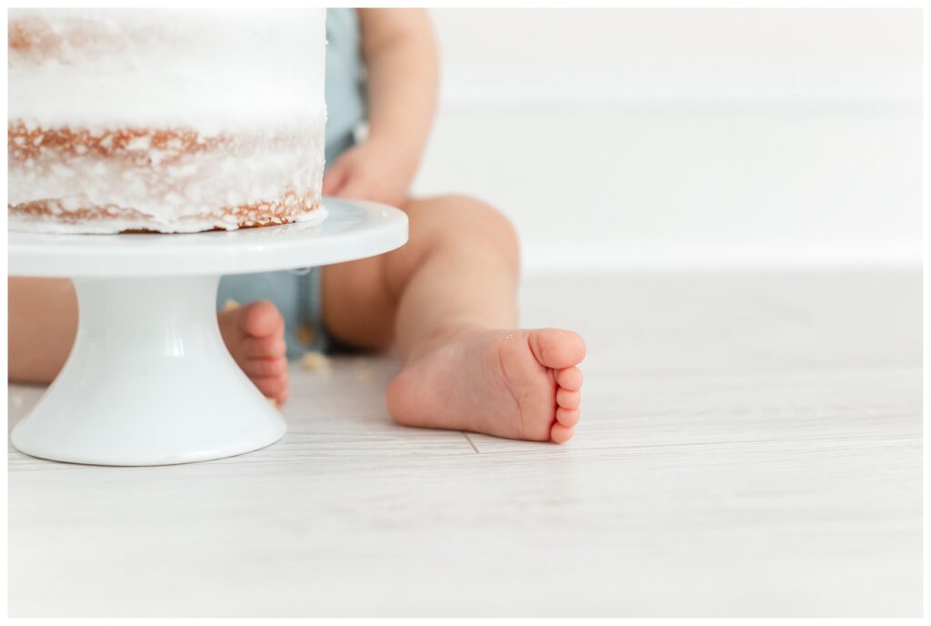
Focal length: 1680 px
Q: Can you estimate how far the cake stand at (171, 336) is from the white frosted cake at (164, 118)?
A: That's roughly 12.9 centimeters.
